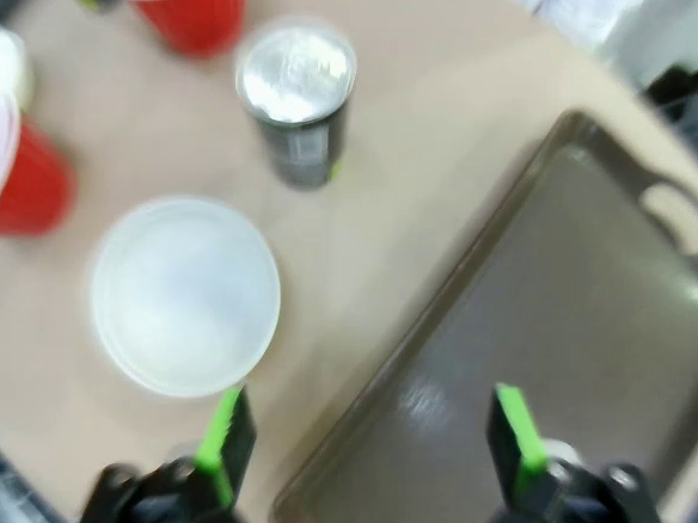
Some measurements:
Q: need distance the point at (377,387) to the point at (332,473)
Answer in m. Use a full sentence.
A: A string stretched from the point at (377,387) to the point at (332,473) would measure 0.068 m.
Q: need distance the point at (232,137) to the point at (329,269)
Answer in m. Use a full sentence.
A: A string stretched from the point at (232,137) to the point at (329,269) would measure 0.115 m.
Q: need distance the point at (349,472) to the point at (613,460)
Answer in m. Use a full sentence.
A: A string stretched from the point at (349,472) to the point at (613,460) would measure 0.216 m.
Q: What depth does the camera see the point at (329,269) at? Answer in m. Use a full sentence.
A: Measured from the camera, the point at (329,269) is 0.285 m away.
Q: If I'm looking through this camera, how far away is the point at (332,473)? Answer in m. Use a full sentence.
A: The camera is separated from the point at (332,473) by 0.268 m.
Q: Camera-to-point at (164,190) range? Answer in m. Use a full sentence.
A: Looking through the camera, the point at (164,190) is about 0.283 m away.
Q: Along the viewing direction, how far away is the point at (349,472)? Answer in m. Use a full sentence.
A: Measured from the camera, the point at (349,472) is 0.269 m away.
